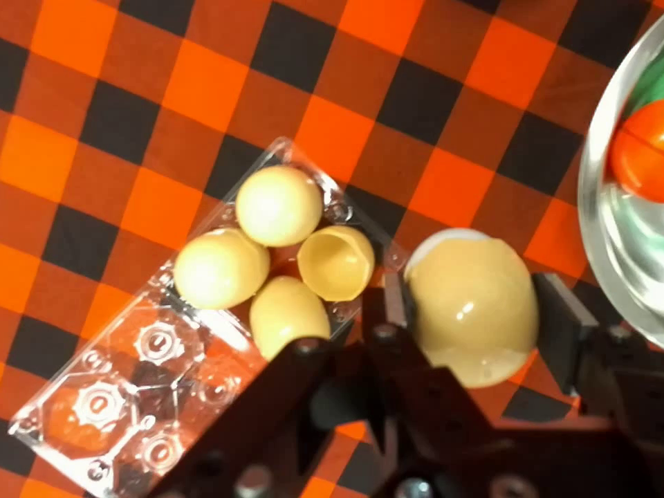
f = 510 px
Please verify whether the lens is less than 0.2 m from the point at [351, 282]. No.
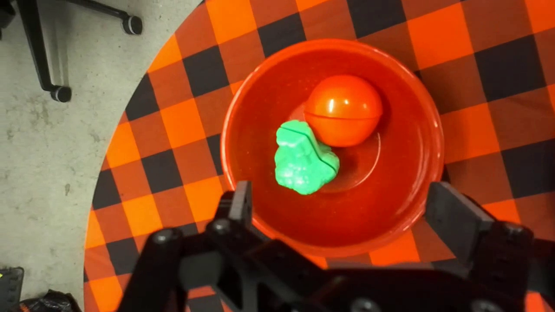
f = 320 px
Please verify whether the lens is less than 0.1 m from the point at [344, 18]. No.
